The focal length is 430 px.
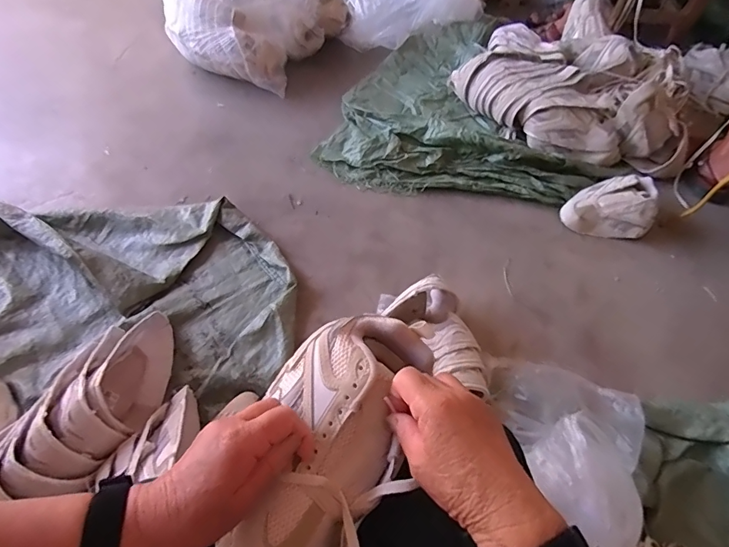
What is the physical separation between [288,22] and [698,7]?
138.5 cm

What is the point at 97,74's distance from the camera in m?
1.22

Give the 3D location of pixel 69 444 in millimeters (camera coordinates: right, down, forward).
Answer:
(-421, 244, 624)

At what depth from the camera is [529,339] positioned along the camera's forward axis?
35.25 inches

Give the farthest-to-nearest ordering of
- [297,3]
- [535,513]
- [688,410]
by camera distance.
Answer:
[297,3] > [688,410] > [535,513]

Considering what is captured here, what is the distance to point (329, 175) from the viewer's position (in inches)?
43.94

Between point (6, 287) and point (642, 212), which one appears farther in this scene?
point (642, 212)

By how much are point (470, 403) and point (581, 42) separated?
4.531 ft

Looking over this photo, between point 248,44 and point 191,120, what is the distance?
0.27 m

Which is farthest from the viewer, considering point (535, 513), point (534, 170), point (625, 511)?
point (534, 170)

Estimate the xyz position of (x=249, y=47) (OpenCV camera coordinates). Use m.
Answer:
(-0.319, -0.627, 1.176)

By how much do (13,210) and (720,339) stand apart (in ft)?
4.90

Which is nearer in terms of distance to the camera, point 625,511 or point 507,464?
point 507,464

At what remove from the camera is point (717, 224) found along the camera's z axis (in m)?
1.09

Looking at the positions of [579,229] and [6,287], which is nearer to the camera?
[6,287]

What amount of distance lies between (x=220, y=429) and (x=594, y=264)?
970 millimetres

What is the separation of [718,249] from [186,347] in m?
1.23

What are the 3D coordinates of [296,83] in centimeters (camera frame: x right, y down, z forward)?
(-22.1, -61.7, 137.6)

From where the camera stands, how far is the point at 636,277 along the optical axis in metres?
1.01

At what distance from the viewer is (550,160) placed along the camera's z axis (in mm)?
1116

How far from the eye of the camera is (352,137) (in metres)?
1.15

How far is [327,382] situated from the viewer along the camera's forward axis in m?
0.36

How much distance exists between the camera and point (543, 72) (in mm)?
1154
